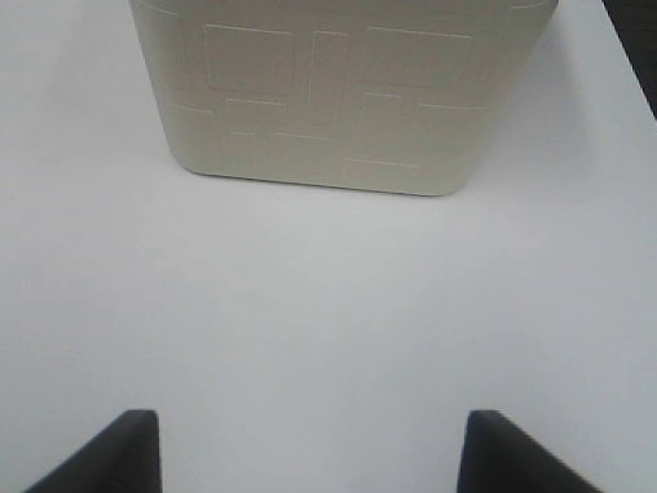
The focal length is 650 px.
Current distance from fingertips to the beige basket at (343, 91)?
About 29.2 centimeters.
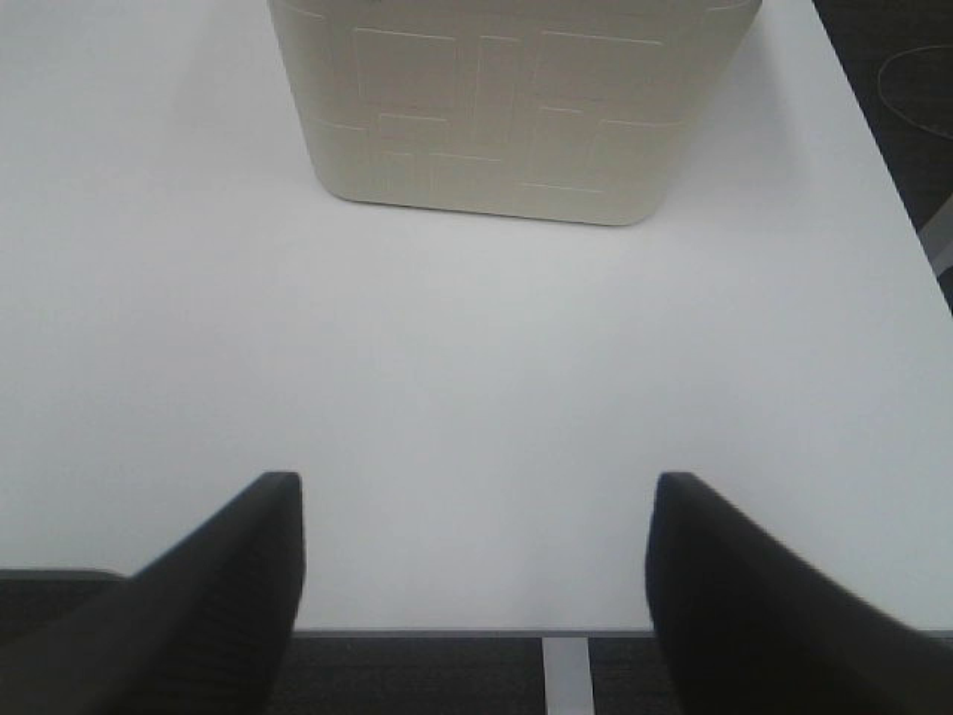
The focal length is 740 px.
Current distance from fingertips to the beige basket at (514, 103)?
About 29.1 centimeters.
